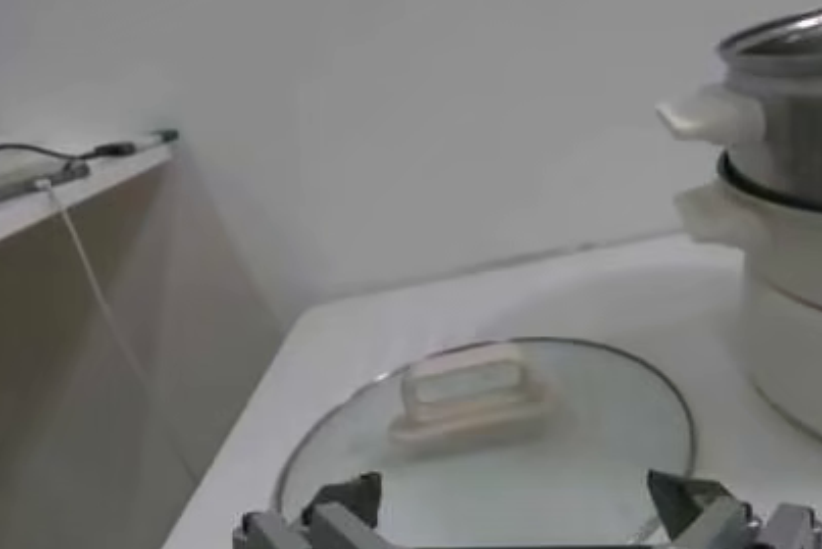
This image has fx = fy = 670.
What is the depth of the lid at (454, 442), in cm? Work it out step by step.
Actual size ≈ 28.6 cm
Edge pixels: (300, 442), (694, 442)
Size in pixels = 694 - 300 = 394 px
Depth = focal length · actual size / size in pixels = 670 · 28.6 / 394 = 48.6 cm
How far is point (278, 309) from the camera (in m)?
0.79
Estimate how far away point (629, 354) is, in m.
0.52
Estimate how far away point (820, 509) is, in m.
0.35
